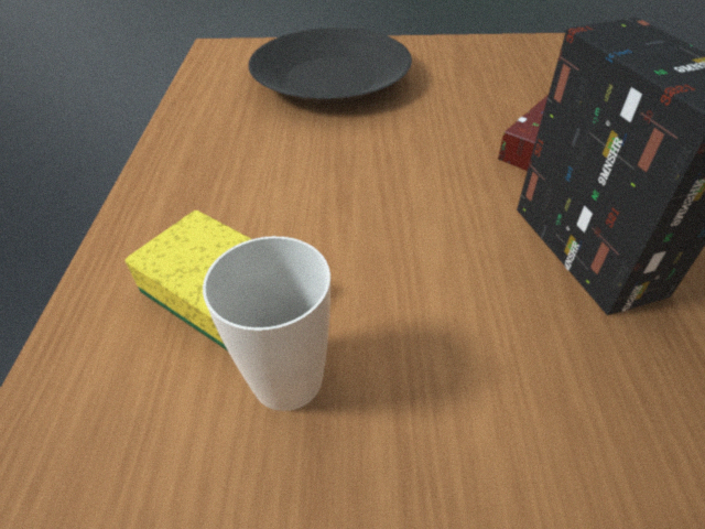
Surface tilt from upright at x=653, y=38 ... 90 degrees
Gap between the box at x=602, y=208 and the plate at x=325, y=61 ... 19.2cm
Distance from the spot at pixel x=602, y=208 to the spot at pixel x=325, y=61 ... 39.9cm
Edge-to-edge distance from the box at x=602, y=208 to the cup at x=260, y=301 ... 17.8cm
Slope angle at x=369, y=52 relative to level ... 29 degrees
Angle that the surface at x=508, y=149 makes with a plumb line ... 0 degrees
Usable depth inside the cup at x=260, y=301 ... 8.1cm
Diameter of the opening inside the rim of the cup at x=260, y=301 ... 5.7cm
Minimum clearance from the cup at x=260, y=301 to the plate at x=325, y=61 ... 27.2cm
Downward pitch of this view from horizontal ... 46 degrees
